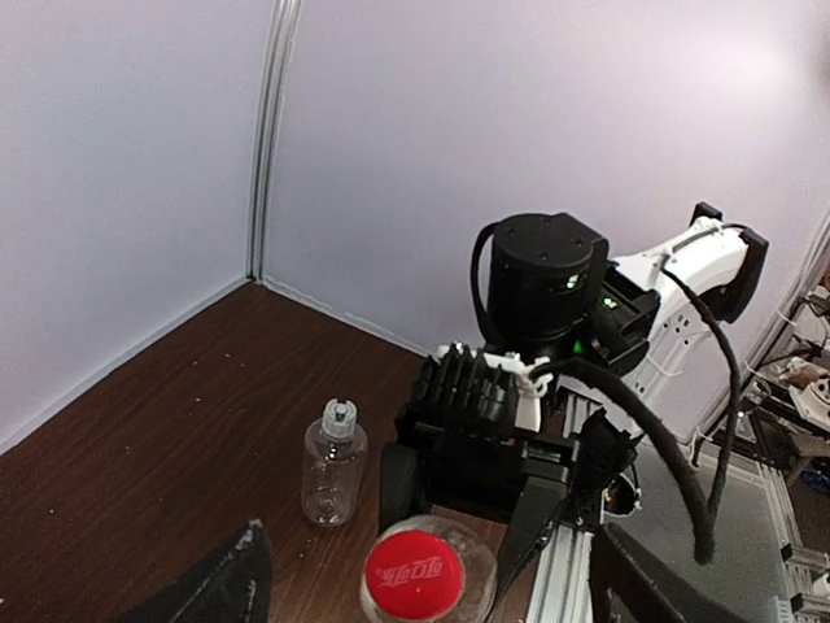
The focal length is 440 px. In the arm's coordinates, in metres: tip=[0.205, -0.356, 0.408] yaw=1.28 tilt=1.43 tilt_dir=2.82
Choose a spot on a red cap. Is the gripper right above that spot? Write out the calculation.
Red cap: at (415, 576)
Going straight down, the gripper lands at: (408, 596)
Offset right in the image ≈ 0.002 m
Offset up in the image ≈ 0.006 m
Image right, in the arm's axes = (cos(yaw), sin(yaw)) = (cos(1.28), sin(1.28)) = (0.287, 0.958)
Image up, in the arm's axes = (-sin(yaw), cos(yaw)) = (-0.958, 0.287)
Move = offset right · image right + offset up · image up = 0.002 · (0.287, 0.958) + 0.006 · (-0.958, 0.287) = (-0.005, 0.004) m
Goal = tip + move = (0.205, -0.356) + (-0.005, 0.004) = (0.200, -0.352) m
Length of the move = √((-0.005)² + 0.004²) = 0.006 m
Lined up (within 0.02 m)? 0.006 < 0.02, so yes
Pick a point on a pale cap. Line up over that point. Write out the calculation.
Pale cap: at (340, 415)
Going straight down, the gripper lands at: (408, 596)
Offset right in the image ≈ -0.041 m
Offset up in the image ≈ 0.249 m
Image right, in the arm's axes = (cos(yaw), sin(yaw)) = (cos(1.28), sin(1.28)) = (0.287, 0.958)
Image up, in the arm's axes = (-sin(yaw), cos(yaw)) = (-0.958, 0.287)
Move = offset right · image right + offset up · image up = -0.041 · (0.287, 0.958) + 0.249 · (-0.958, 0.287) = (-0.250, 0.032) m
Goal = tip + move = (0.205, -0.356) + (-0.250, 0.032) = (-0.045, -0.324) m
Length of the move = √((-0.250)² + 0.032²) = 0.252 m
Already lined up (within 0.02 m)? 0.252 ≥ 0.02, so no
